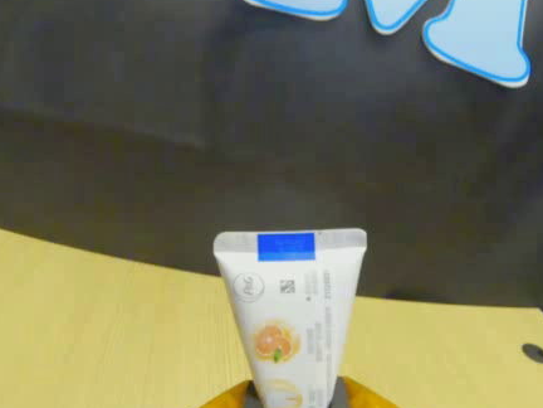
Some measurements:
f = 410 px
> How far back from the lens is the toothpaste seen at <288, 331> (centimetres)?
9.8 cm
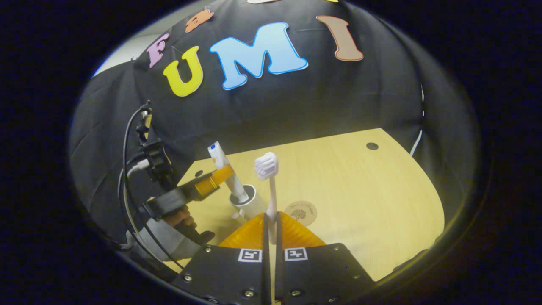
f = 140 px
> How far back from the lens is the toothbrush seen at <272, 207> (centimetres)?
13.8 cm
